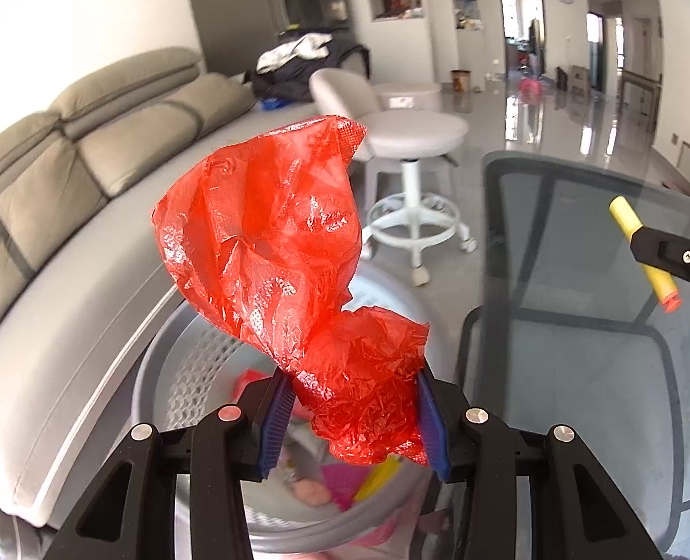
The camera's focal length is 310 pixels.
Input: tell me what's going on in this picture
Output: a black gripper is holding a crumpled red plastic bag above a round grey basket in a room with a sofa and a shiny floor.
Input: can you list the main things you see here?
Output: there's a red plastic bag, a grey basket, a sofa, a white swivel stool, a mesh-looking dark panel and a yellow stick with an orange-red tip.
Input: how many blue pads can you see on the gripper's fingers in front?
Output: two of them
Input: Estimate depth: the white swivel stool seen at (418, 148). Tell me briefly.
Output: About 622 millimetres.
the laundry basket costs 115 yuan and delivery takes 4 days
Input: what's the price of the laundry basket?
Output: the laundry basket costs 115 yuan.
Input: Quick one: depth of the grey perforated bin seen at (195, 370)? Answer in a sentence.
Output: The camera is 281 millimetres from the grey perforated bin seen at (195, 370).
